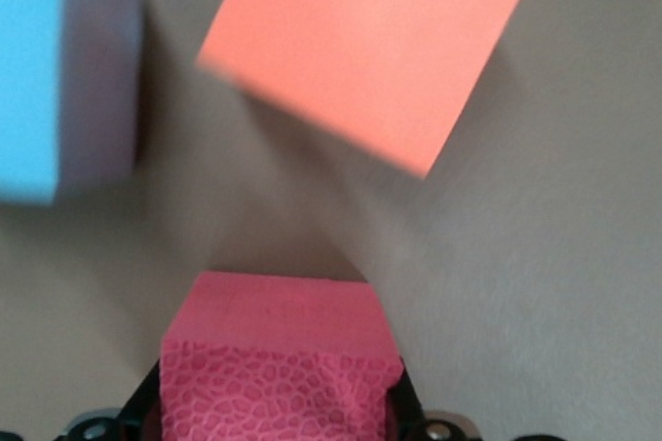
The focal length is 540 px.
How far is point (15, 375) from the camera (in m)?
0.194
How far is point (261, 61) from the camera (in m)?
0.121
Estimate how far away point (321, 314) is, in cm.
15.4
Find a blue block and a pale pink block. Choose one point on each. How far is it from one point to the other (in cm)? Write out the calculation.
Blue block: pixel (3, 26), depth ~ 12.0 cm
Pale pink block: pixel (279, 365), depth ~ 12.8 cm
Offset in the image plane ~ 10.0 cm
Depth offset = 12.8 - 12.0 = 0.8 cm
Total distance = sqrt(offset in the image plane**2 + depth offset**2) = sqrt(10.0**2 + 0.8**2) = 10.0 cm
